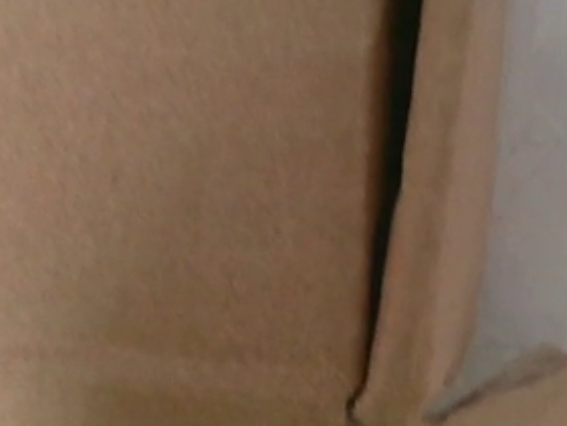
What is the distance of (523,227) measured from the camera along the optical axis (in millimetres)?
117

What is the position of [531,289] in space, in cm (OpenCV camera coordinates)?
(3.6, 1.1, 11.7)

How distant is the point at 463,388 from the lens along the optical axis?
115 millimetres

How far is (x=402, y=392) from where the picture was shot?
9.5cm

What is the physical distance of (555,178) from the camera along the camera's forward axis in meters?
0.115

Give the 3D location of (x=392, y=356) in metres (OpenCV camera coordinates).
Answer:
(0.013, 0.017, 0.095)

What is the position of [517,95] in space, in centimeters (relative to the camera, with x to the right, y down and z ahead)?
(3.3, -1.6, 11.5)

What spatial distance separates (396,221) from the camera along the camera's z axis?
0.096 metres

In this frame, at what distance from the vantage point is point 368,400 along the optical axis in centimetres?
9.4

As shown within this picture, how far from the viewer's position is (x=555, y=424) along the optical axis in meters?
0.115

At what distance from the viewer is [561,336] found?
116 millimetres

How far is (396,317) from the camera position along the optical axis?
9.6cm
